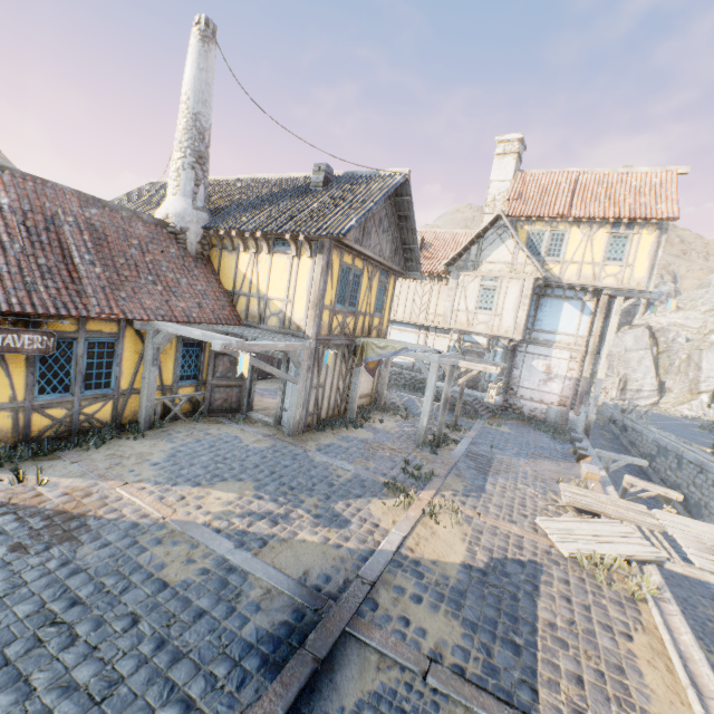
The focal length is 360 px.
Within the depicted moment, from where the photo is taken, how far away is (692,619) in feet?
34.3

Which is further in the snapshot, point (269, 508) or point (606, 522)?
point (606, 522)

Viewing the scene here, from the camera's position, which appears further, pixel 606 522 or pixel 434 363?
pixel 434 363

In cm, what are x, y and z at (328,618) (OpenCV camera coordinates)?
(-36, 331, 452)

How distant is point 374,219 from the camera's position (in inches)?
468

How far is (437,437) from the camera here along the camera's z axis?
1177 centimetres

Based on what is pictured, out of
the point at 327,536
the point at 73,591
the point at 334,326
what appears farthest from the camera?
the point at 334,326

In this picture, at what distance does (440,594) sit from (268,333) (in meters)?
7.84

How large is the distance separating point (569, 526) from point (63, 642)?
28.5 ft

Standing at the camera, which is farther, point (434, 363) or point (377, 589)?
point (434, 363)

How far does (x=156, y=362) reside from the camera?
9.30 m

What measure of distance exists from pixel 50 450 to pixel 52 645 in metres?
4.97

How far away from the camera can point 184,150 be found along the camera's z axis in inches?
441

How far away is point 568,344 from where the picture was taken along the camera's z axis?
1748 cm

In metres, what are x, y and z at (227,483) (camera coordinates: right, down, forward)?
(-2.71, 2.64, 7.46)

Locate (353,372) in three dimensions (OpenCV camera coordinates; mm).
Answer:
(-146, 564, 13367)

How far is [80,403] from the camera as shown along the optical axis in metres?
8.20

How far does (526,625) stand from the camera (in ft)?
16.4

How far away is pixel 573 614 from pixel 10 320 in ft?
35.0

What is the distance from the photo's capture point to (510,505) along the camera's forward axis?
8.53 m

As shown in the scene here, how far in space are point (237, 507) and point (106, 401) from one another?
4665 mm

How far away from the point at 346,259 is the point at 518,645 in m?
9.90

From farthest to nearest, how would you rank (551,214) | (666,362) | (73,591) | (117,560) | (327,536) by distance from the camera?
1. (666,362)
2. (551,214)
3. (327,536)
4. (117,560)
5. (73,591)
